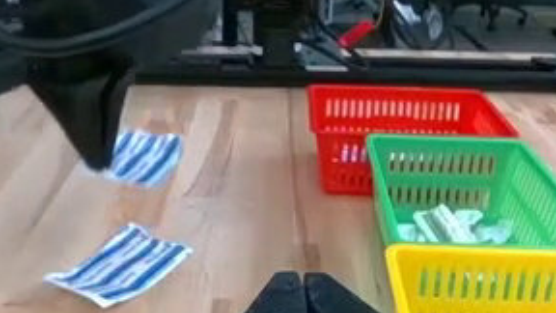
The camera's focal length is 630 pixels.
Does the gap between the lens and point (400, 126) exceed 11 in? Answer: Yes
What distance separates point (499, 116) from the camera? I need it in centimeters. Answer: About 51.4 cm
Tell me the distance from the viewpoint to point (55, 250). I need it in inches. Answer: About 16.0 in
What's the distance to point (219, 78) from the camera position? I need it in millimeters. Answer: About 748 mm
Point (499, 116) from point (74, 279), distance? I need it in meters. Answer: About 0.348 m
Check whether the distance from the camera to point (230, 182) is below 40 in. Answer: Yes
